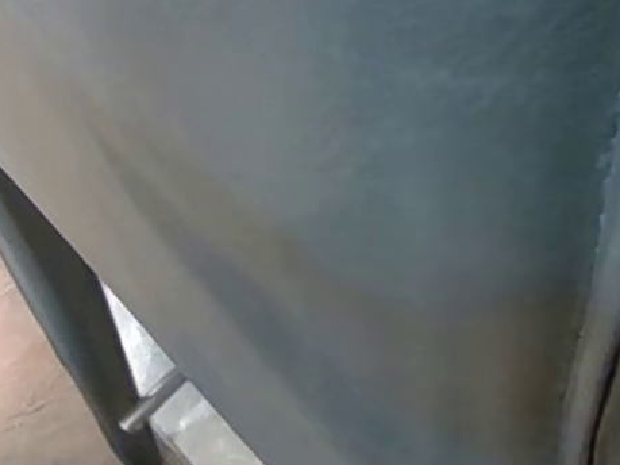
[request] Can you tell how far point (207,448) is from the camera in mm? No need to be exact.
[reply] Approximately 786 millimeters.
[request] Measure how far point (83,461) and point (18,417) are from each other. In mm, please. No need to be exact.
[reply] Approximately 85 millimeters.
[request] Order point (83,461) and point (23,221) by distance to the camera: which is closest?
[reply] Point (23,221).
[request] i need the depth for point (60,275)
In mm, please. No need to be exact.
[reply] Approximately 522 millimeters.
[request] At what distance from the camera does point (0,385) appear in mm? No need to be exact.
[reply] Approximately 843 millimeters.
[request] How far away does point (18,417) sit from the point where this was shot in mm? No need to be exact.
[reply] Approximately 822 millimeters.
